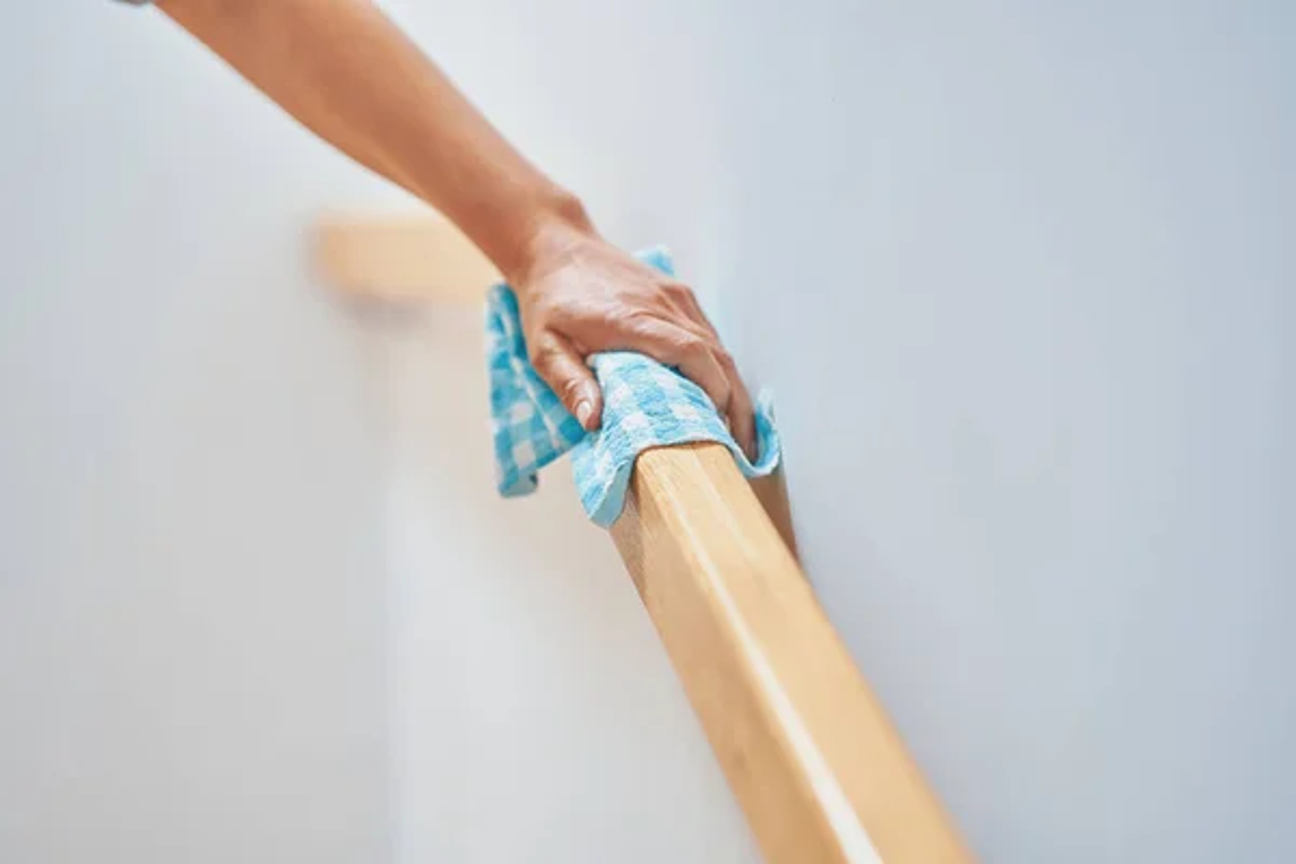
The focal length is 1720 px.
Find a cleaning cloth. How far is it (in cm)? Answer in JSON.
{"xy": [625, 415], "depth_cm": 102.0}
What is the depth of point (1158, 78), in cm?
76.4
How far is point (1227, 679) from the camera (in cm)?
74.4
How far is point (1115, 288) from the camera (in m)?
0.79
